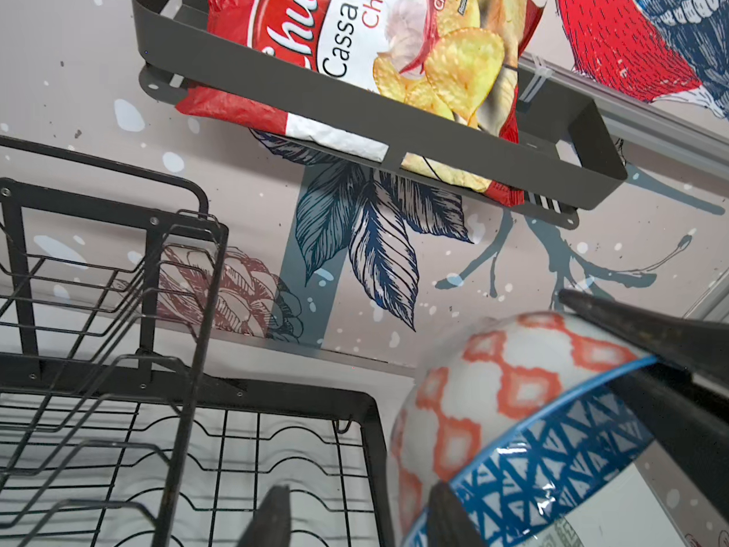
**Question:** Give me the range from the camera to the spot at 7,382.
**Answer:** Approx. 14.3 inches.

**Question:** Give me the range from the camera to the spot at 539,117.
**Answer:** Approx. 16.5 inches.

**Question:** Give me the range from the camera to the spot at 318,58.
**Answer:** Approx. 11.4 inches.

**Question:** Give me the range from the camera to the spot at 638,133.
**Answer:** Approx. 17.2 inches.

